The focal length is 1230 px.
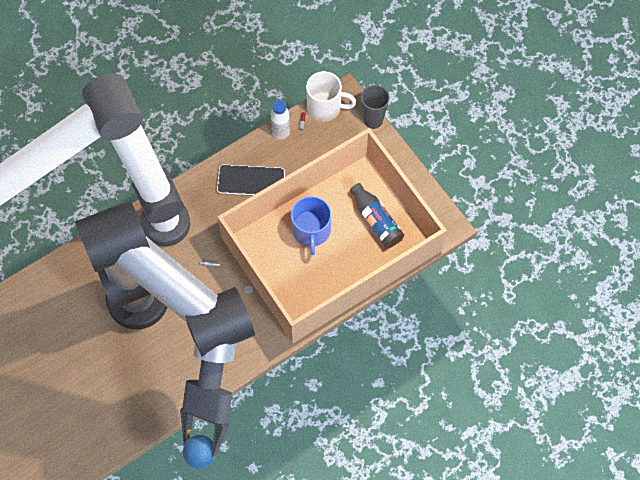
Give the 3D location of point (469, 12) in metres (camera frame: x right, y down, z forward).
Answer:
(0.478, -0.728, 3.926)

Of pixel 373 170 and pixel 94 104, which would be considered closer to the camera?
pixel 94 104

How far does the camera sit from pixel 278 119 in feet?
9.181

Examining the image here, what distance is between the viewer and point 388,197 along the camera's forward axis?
282.4cm

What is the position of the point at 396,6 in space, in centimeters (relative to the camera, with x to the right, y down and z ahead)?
(24.5, -74.9, 393.4)

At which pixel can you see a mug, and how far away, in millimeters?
(311, 222), 2795 millimeters

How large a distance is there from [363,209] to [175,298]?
1.957 ft

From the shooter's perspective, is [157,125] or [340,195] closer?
[340,195]

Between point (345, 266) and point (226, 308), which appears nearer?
point (226, 308)

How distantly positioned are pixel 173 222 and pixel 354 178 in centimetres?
43.3

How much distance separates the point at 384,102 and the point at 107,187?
3.811 ft

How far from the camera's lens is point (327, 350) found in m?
3.491

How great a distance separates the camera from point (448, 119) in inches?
148.70

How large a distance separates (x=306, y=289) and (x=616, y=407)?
3.807 feet

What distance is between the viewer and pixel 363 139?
2.775m

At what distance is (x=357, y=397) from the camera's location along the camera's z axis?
343.8 centimetres

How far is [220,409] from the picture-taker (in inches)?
93.79

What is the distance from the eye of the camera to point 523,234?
3.630 metres
